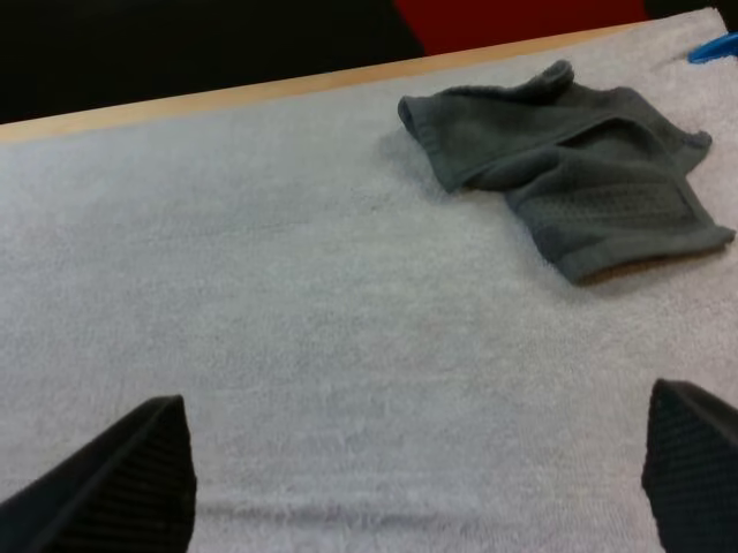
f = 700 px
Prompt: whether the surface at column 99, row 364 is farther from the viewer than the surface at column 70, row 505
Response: Yes.

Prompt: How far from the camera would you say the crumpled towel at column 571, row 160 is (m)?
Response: 0.486

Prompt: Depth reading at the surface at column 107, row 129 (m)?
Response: 0.776

